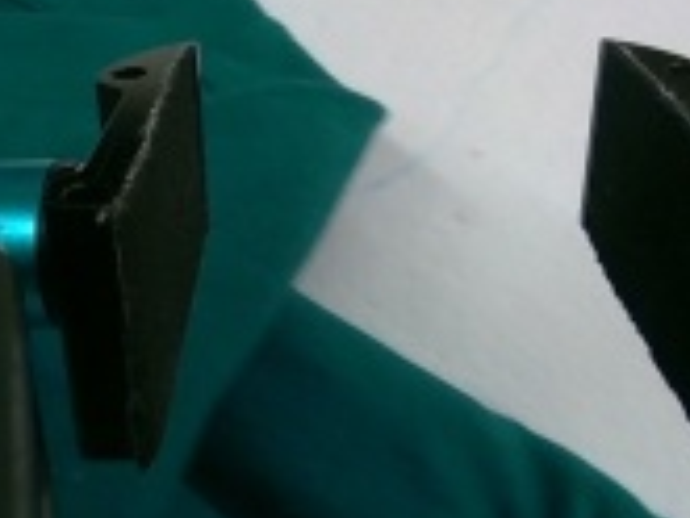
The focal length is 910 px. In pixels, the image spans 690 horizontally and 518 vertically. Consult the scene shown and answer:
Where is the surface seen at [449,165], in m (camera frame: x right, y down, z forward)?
(0.022, -0.020, 0.195)

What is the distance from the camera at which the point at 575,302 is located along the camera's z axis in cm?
18.1

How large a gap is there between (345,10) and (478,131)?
46mm

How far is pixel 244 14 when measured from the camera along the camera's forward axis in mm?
207

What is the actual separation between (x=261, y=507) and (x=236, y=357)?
0.079 feet

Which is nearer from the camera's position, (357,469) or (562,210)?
(357,469)

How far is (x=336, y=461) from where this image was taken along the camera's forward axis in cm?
15.2

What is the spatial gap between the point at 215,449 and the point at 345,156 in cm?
6.2

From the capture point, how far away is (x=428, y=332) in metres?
0.179

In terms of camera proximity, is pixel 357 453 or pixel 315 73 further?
pixel 315 73

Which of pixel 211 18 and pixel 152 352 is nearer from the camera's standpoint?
pixel 152 352

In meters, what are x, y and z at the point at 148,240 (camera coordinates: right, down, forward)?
(-0.019, -0.002, 0.087)

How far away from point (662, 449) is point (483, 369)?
0.035 metres

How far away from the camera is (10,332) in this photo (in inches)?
2.62

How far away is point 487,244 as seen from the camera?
7.36 inches

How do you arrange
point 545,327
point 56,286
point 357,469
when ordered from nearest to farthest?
point 56,286
point 357,469
point 545,327

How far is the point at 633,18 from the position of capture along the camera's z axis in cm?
21.4

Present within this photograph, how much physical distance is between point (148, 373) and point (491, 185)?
0.394 feet

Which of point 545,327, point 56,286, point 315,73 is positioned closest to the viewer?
point 56,286

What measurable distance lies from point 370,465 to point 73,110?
93mm

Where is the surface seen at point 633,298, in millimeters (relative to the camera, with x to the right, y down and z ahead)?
(33, 4, 106)

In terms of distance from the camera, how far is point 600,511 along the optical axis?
0.148m

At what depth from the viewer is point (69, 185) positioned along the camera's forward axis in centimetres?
8.1
